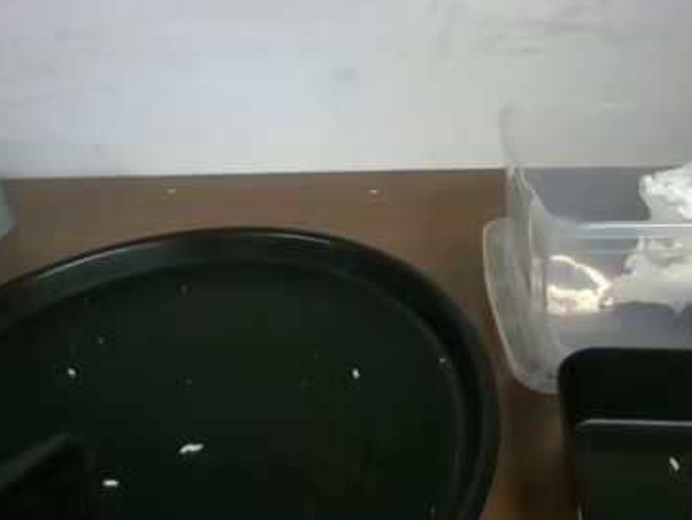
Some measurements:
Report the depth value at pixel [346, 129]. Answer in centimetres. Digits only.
60.7
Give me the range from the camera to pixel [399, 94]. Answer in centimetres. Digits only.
58.3
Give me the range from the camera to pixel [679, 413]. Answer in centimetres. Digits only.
30.4
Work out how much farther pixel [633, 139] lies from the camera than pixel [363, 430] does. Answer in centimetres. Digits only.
24.8
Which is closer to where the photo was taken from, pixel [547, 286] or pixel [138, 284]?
pixel [547, 286]
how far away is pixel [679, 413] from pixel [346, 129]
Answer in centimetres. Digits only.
40.2
